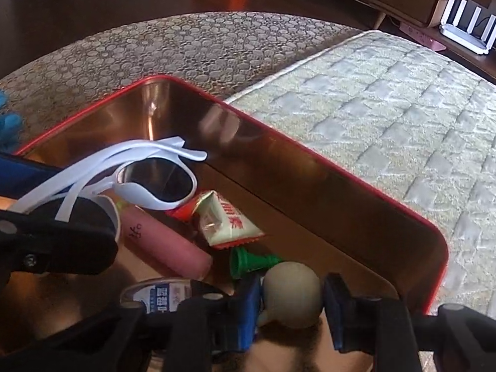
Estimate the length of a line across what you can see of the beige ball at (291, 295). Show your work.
True size ≈ 2.6 cm
Endpoints: (288, 327), (295, 262)
Apparent size = √((295 − 288)² + (327 − 262)²) = 65 px
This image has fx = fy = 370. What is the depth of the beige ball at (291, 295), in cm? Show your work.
Distance = focal length × true size / apparent size = 370 × 2.6 / 65 = 14.8 cm
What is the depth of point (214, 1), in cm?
165.3
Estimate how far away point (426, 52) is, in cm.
40.3
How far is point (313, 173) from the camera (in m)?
0.176
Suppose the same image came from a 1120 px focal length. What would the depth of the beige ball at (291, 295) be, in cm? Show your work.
Distance = focal length × true size / apparent size = 1120 × 2.6 / 65 = 44.8 cm
